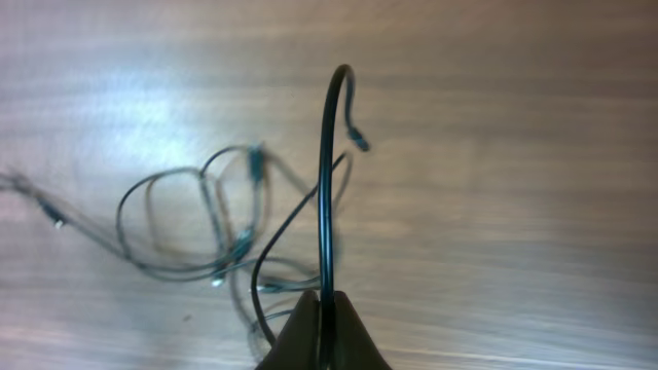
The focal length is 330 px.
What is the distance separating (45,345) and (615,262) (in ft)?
2.09

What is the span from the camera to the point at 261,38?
350mm

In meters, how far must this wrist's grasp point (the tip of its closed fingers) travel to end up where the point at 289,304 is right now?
0.28

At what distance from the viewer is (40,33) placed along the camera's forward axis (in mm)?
384

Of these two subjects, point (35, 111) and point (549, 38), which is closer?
point (549, 38)

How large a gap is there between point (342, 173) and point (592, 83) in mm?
251

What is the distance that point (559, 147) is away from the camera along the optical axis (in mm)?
318

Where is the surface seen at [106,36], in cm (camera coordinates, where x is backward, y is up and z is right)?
(-37.3, 16.7, -24.8)

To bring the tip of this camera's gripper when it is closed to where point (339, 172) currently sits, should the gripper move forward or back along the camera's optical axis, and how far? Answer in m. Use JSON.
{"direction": "forward", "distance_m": 0.251}

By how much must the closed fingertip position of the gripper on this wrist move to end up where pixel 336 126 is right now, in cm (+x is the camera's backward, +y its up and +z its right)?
(-25.0, 9.4, 1.2)

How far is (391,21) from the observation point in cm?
33.2

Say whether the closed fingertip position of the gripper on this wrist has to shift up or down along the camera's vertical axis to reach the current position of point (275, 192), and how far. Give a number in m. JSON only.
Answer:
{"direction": "up", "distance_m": 0.026}

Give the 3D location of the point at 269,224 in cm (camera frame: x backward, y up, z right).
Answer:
(-35.9, -4.3, -6.0)

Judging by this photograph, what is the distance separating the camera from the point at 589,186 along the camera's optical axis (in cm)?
31.6

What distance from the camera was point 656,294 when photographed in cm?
31.3

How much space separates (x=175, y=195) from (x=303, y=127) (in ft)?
0.54

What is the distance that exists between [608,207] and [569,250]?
54 millimetres

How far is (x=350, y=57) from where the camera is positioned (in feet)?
1.11

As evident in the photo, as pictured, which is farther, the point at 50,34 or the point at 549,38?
the point at 50,34

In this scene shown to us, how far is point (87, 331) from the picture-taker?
1.295 ft

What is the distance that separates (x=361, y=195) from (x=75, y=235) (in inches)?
13.36

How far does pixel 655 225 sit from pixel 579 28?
0.20 meters

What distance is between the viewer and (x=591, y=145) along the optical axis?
0.31 m

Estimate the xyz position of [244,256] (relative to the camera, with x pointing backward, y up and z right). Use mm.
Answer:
(-364, -79, -89)
